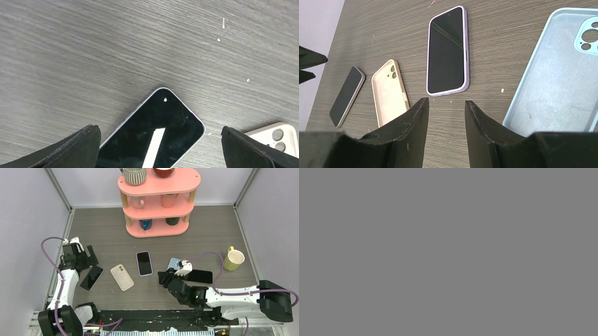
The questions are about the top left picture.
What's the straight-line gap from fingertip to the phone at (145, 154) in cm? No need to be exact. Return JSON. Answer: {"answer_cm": 9}
